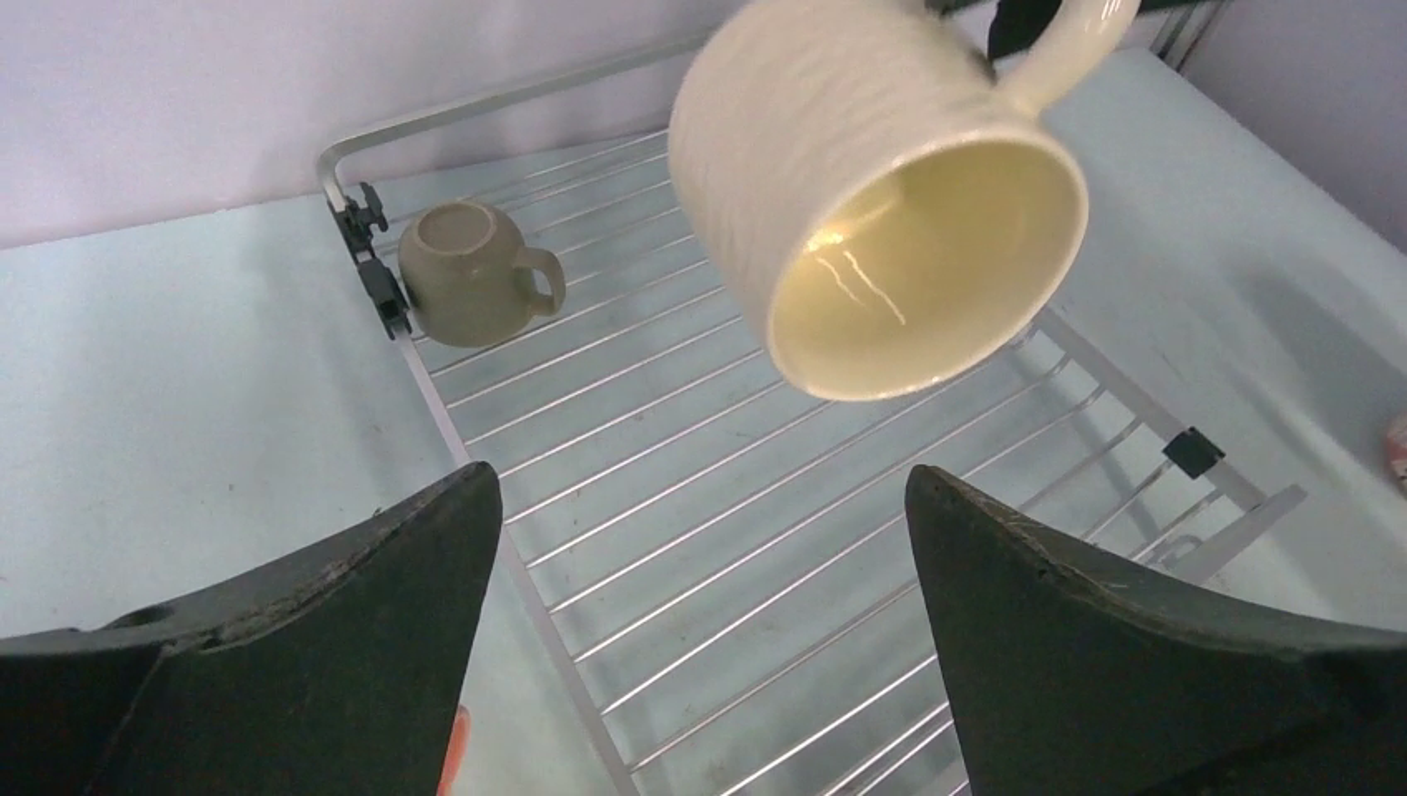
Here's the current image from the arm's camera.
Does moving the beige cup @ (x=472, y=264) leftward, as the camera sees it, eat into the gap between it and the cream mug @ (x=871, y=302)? No
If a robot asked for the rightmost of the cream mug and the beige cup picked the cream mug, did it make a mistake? No
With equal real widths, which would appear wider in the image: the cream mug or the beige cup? The cream mug
